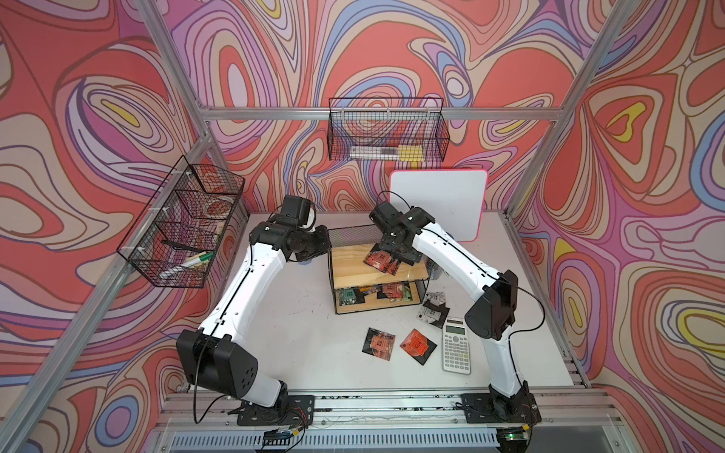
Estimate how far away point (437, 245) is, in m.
0.574
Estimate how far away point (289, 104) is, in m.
0.912
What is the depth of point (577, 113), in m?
0.870
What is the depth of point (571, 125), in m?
0.897
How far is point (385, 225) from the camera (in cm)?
67.4
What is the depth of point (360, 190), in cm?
118.5
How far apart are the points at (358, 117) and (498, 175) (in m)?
0.623
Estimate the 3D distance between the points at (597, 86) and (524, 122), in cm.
20.2
